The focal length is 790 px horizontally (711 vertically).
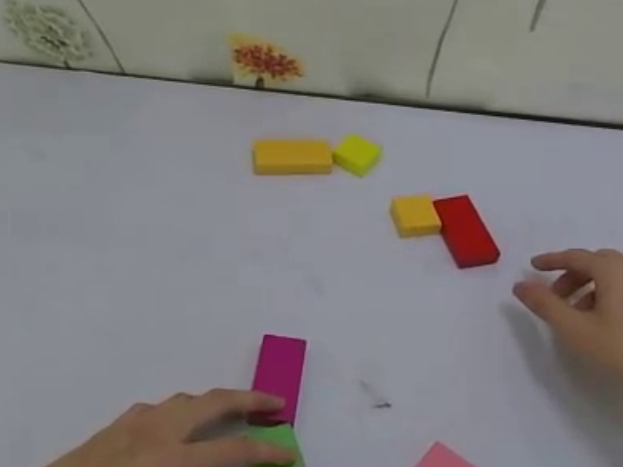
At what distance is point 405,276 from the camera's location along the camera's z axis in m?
0.582

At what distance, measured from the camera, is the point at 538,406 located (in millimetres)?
513

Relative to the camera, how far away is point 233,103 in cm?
66.4

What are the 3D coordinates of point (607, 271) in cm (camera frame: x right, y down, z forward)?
(17.9, 2.5, 49.4)

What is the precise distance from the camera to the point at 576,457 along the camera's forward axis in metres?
0.492

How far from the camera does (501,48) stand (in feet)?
1.995

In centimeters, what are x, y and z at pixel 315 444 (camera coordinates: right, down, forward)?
(0.2, 13.7, 48.8)

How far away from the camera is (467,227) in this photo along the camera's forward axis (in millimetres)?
591

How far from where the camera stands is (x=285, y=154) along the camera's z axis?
2.037 ft

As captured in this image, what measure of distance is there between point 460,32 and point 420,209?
15.7 centimetres

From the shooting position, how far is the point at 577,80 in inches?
24.54

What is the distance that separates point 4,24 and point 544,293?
1.586ft

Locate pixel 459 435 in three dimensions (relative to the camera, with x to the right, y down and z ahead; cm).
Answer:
(8.7, 13.2, 49.5)

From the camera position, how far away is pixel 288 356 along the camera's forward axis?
0.515 metres
